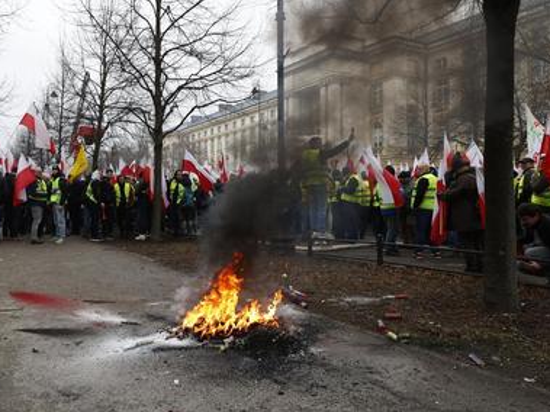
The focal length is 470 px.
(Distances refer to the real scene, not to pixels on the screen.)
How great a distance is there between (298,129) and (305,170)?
621 mm

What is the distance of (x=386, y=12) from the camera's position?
6757 mm

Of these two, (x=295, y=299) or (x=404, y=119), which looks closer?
(x=295, y=299)

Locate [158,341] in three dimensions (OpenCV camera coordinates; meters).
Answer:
(-1.12, 1.29, 4.39)

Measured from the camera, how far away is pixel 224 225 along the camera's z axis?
18.1ft

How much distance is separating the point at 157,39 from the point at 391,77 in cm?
800

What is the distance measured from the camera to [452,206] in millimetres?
9127

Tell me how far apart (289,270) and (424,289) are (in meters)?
2.43

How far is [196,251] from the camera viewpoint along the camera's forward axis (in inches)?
439

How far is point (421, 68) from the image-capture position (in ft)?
22.9

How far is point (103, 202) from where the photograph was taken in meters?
14.2

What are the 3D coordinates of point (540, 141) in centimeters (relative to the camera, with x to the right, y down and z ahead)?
(602, -150, 1202)

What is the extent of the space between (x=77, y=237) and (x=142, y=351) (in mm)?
11985

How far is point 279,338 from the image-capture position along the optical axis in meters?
4.52

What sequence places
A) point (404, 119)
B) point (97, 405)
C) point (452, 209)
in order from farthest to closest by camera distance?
point (452, 209) → point (404, 119) → point (97, 405)

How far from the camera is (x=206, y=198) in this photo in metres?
14.9

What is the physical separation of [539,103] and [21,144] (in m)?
34.2

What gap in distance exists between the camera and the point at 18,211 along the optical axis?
45.0 feet

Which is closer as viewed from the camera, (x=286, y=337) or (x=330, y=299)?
(x=286, y=337)

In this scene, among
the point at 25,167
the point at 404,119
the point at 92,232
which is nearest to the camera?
the point at 404,119

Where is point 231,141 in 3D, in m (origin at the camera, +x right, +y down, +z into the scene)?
(-0.75, -1.07, 7.79)

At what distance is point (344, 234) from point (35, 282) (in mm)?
8620

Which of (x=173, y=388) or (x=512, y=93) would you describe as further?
(x=512, y=93)
